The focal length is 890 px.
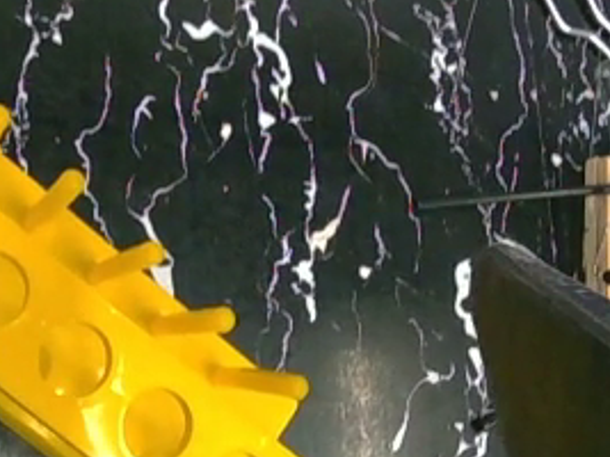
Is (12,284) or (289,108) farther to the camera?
(289,108)

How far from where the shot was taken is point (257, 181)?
39.6 cm

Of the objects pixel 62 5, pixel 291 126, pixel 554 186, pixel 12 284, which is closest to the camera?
pixel 12 284

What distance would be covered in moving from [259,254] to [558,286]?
270mm

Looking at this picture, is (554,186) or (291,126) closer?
(291,126)

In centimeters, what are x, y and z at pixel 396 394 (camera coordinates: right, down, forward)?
(4.0, 7.3, 41.1)

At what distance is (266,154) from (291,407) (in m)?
0.110

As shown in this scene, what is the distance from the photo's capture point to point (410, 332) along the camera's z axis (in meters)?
0.420

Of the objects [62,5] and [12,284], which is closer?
[12,284]

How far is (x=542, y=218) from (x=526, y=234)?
0.047 feet

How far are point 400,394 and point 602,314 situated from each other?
0.305m

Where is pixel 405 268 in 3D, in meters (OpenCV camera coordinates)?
(0.046, 0.018, 0.425)

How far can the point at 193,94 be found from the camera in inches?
15.26

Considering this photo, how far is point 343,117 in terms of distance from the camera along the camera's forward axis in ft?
1.385

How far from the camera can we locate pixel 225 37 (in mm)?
400

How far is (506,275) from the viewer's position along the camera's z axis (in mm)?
138

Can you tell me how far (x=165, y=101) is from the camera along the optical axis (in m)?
0.381

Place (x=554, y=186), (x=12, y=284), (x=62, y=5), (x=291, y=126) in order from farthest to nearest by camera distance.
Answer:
(x=554, y=186)
(x=291, y=126)
(x=62, y=5)
(x=12, y=284)

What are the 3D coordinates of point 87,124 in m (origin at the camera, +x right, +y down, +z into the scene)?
(-0.090, -0.043, 0.363)

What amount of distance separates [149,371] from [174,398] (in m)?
0.013

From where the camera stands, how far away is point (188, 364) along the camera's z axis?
349 mm

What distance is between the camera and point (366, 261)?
415mm

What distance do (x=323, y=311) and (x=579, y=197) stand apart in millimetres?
167
